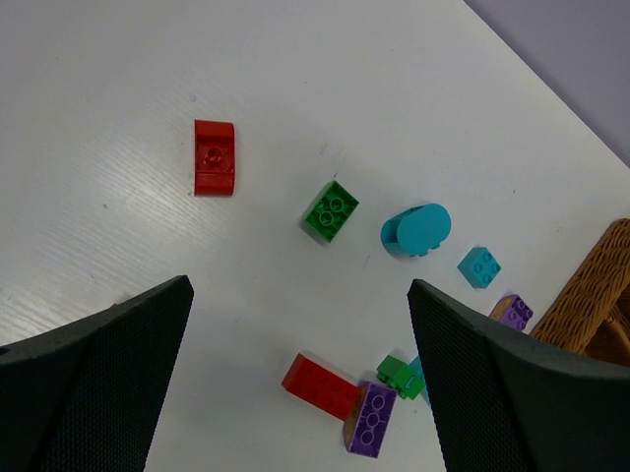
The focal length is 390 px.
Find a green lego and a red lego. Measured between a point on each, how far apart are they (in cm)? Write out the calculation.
Green lego: pixel (399, 376), depth ~ 34.7 cm
Red lego: pixel (322, 385), depth ~ 33.3 cm
Difference in the image plane ~ 7.0 cm
Depth difference = 34.7 - 33.3 = 1.4 cm
Straight-line distance = sqrt(difference in the image plane**2 + depth difference**2) = sqrt(7.0**2 + 1.4**2) = 7.1 cm
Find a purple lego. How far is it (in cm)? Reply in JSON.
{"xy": [370, 418], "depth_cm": 34.7}
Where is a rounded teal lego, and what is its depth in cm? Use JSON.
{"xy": [416, 229], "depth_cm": 35.5}
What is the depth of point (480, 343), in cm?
8.7
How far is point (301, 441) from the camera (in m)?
0.34
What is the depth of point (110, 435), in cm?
9.3
